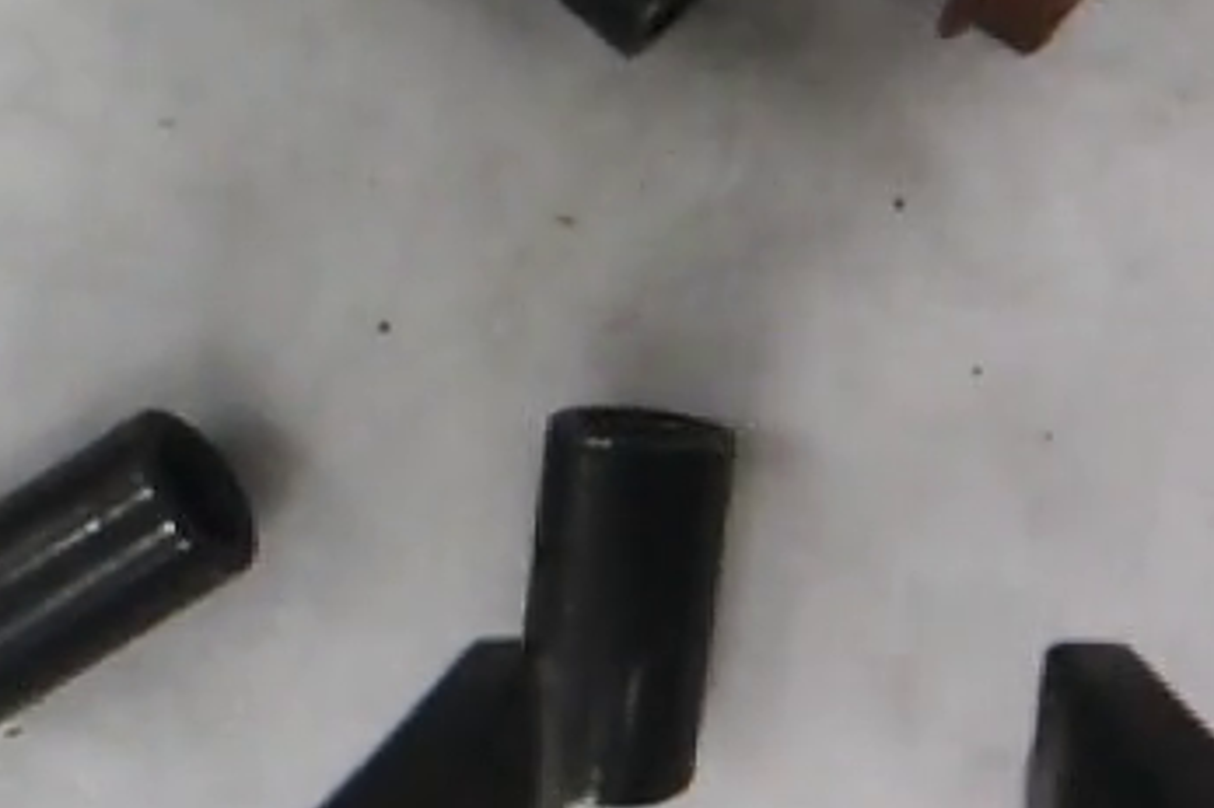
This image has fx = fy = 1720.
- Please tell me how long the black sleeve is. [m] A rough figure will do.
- 0.04 metres.
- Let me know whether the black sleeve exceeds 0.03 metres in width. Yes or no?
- No.
